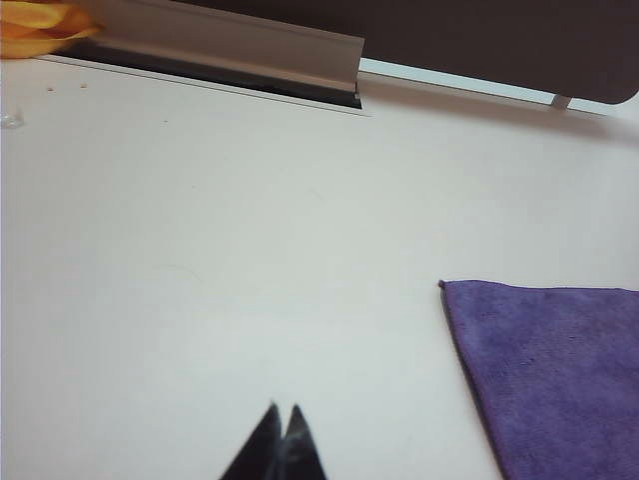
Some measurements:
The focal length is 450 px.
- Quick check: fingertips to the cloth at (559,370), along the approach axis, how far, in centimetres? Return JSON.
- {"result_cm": 11.8}
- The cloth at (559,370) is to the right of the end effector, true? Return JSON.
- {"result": true}
